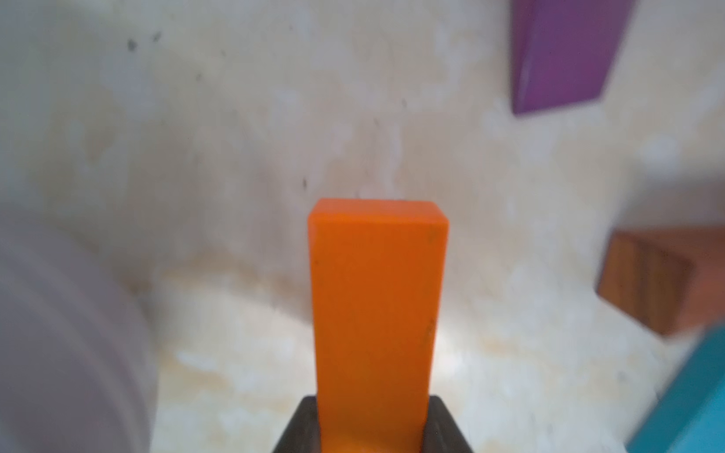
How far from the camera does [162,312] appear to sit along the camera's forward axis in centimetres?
10.9

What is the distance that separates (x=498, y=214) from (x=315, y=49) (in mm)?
78

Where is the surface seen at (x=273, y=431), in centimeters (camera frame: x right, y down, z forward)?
(-4.0, 8.6, 12.9)

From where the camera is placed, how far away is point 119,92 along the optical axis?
0.089 meters

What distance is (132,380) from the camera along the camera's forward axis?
68 millimetres

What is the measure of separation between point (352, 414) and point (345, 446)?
10 millimetres

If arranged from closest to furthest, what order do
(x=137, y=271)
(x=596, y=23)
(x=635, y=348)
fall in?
(x=596, y=23) < (x=137, y=271) < (x=635, y=348)

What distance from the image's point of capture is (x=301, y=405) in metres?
0.083

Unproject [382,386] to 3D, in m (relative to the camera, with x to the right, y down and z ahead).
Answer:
(0.005, 0.037, 0.071)

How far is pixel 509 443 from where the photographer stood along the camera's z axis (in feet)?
0.453

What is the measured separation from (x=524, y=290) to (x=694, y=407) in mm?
94

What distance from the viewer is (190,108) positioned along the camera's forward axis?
0.091 m

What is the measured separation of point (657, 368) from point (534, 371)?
0.188ft

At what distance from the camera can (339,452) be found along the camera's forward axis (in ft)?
0.252

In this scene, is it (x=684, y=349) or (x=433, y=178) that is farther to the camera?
(x=684, y=349)

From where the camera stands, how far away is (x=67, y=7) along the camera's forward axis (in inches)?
3.23

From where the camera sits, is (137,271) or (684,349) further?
(684,349)
